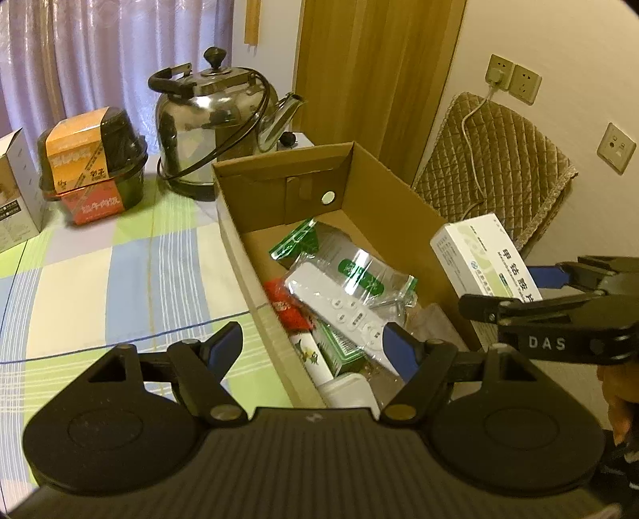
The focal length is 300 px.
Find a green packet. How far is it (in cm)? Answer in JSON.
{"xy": [307, 236], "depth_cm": 41.2}
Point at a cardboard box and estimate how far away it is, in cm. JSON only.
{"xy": [267, 193], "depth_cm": 40.8}
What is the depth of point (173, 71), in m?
0.402
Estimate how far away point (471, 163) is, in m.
0.712
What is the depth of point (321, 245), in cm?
38.4
